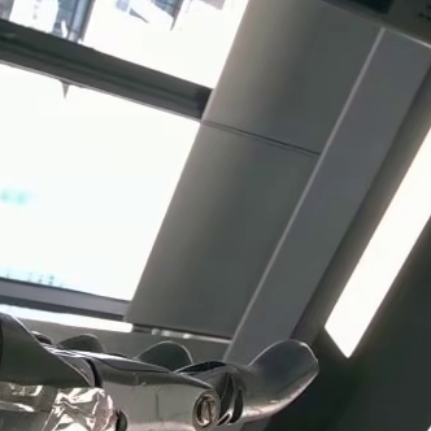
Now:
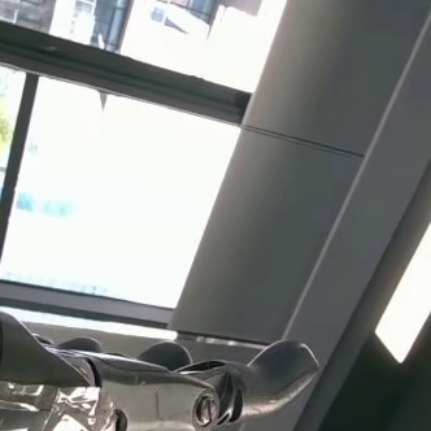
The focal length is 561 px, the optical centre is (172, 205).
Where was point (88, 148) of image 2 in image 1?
[48, 137]
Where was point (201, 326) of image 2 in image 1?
[157, 319]
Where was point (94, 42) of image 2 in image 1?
[56, 29]
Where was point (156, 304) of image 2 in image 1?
[112, 296]
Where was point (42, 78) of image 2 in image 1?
[1, 65]
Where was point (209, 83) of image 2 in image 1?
[171, 77]
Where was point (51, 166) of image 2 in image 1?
[8, 155]
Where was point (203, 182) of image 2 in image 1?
[162, 175]
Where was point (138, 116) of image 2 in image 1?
[99, 107]
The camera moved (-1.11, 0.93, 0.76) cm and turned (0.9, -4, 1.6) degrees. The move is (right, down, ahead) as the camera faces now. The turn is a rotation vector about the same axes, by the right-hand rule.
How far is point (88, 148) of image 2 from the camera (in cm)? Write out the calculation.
In image 1: (48, 137)
Lens distortion: small
Corrected for the turn = (48, 137) rotated by (-0.9, 4, -1.6) degrees = (87, 150)
Shift in y = 150 - 148 = 2 px, too small to triangulate
Depth ~ 275.1 cm
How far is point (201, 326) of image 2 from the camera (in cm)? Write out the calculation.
In image 1: (157, 319)
Lens distortion: small
Corrected for the turn = (157, 319) rotated by (-0.9, 4, -1.6) degrees = (200, 328)
Shift in y = 328 - 326 = 2 px, too small to triangulate
Depth ~ 307.5 cm
